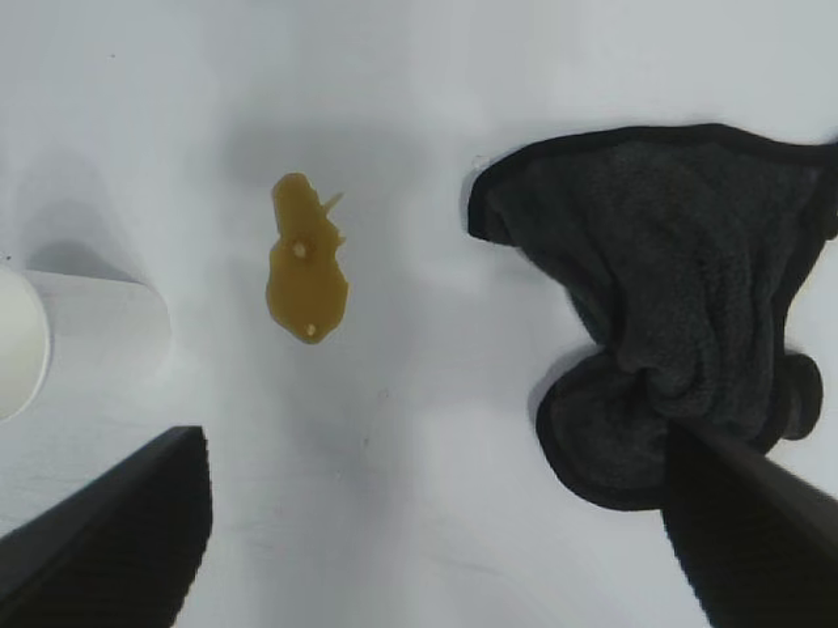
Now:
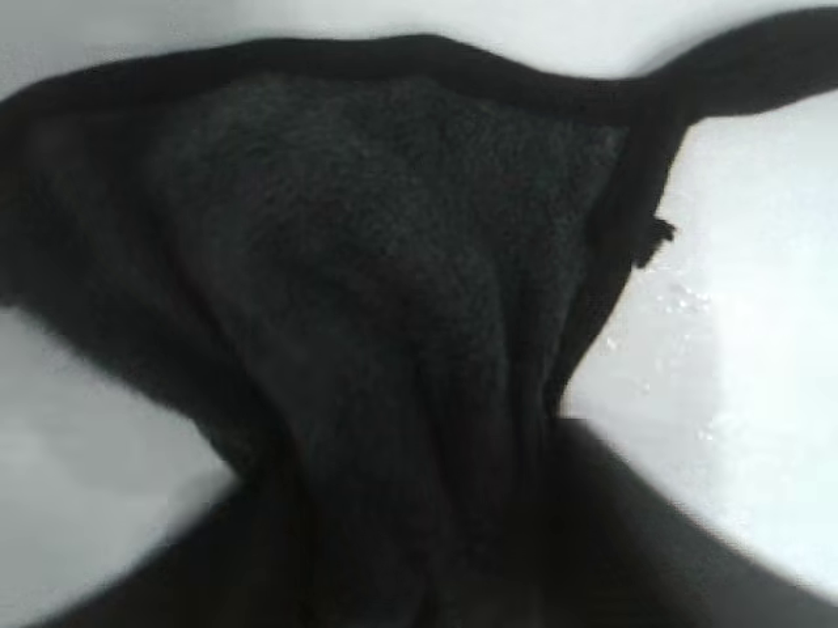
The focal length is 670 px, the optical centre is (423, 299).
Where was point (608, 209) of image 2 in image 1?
[812, 214]
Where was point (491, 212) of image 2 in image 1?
[744, 212]
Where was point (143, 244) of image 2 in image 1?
[561, 220]
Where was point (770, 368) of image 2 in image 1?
out of view
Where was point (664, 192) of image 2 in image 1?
out of view
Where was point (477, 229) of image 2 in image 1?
[736, 219]
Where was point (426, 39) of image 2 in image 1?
[715, 126]
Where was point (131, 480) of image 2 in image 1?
[529, 346]
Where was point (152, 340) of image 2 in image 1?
[559, 267]
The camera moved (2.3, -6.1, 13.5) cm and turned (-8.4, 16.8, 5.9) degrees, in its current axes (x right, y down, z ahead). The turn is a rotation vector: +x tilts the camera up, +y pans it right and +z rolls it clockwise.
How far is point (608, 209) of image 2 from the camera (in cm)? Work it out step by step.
Match in image 1: (812, 214)
Lens distortion: small
With the camera's turn undone = (812, 214) rotated by (8.4, -16.8, -5.9) degrees = (575, 99)
Disparity in y = 99 - 209 = -110 px
Pixels from centre = 99 - 299 = -200 px
Depth = (focal length * move down - pixels from centre * move ahead) / disparity = (670 * (-6.1) - (-200) * 13.5) / (-110) = (-4087 - (-2700)) / (-110) = -1387 / (-110) = 12.6 cm
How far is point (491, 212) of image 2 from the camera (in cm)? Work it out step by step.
Match in image 1: (744, 212)
Lens distortion: small
With the camera's turn undone = (744, 212) rotated by (8.4, -16.8, -5.9) degrees = (518, 100)
Disparity in y = 100 - 212 = -112 px
Pixels from centre = 100 - 299 = -199 px
Depth = (focal length * move down - pixels from centre * move ahead) / disparity = (670 * (-6.1) - (-199) * 13.5) / (-112) = (-4087 - (-2686.5)) / (-112) = -1400.5 / (-112) = 12.5 cm
